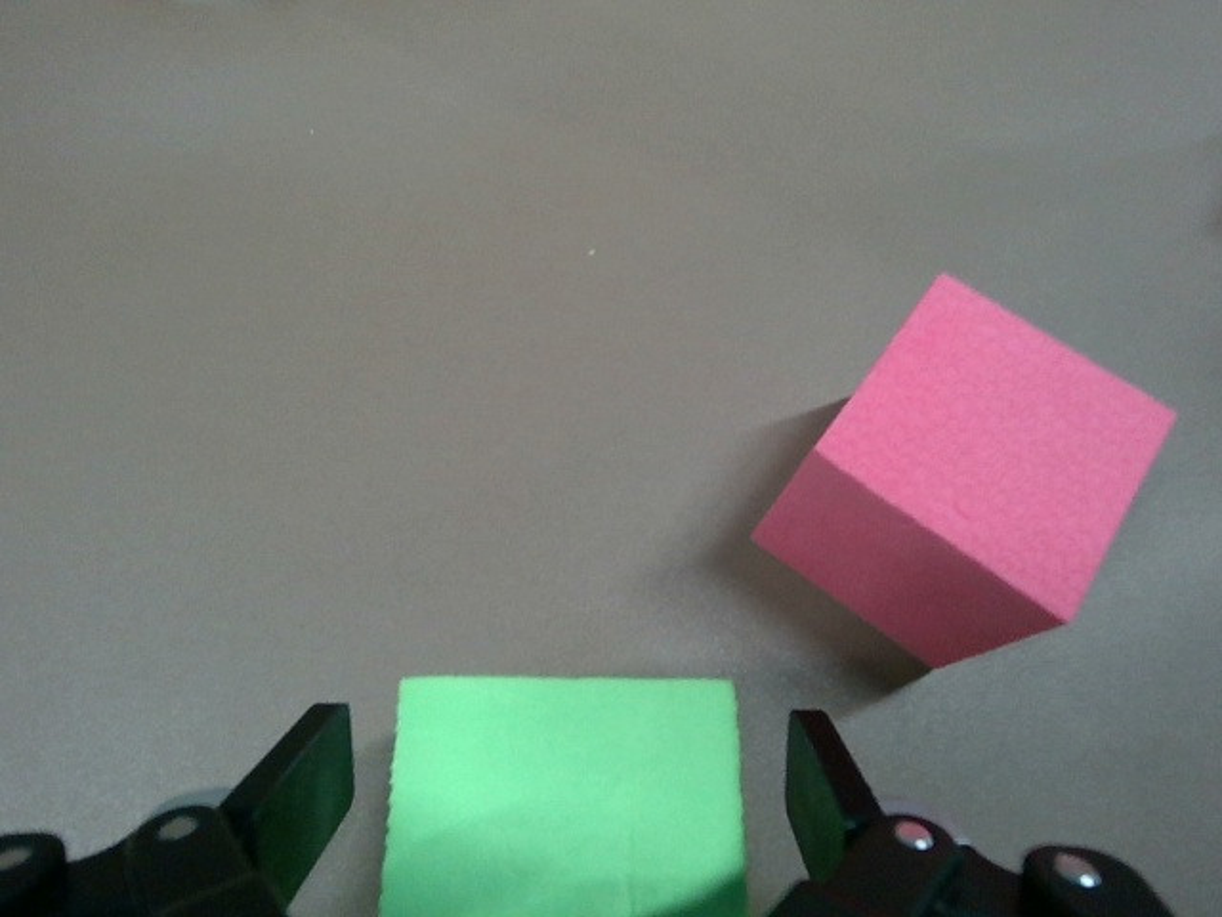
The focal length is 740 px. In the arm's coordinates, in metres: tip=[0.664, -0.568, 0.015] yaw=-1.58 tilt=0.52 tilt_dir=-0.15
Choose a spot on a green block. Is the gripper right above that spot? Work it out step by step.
Green block: pixel (554, 797)
Where the gripper would land: (570, 746)
Gap right in the picture ≈ -0.003 m
Gap up in the picture ≈ -0.011 m
Picture right, in the arm's axes = (cos(yaw), sin(yaw)) = (cos(-1.58), sin(-1.58)) = (-0.009, -1.000)
Picture up, in the arm's axes = (-sin(yaw), cos(yaw)) = (1.000, -0.009)
Move = gap right × picture right + gap up × picture up = -0.003 × (-0.009, -1.000) + (-0.011) × (1.000, -0.009) = (-0.011, 0.003) m
Target = tip + move = (0.664, -0.568) + (-0.011, 0.003) = (0.653, -0.565) m
Length of the move = √((-0.011)² + 0.003²) = 0.011 m
Lined up (within 0.02 m)? 0.011 < 0.02, so yes
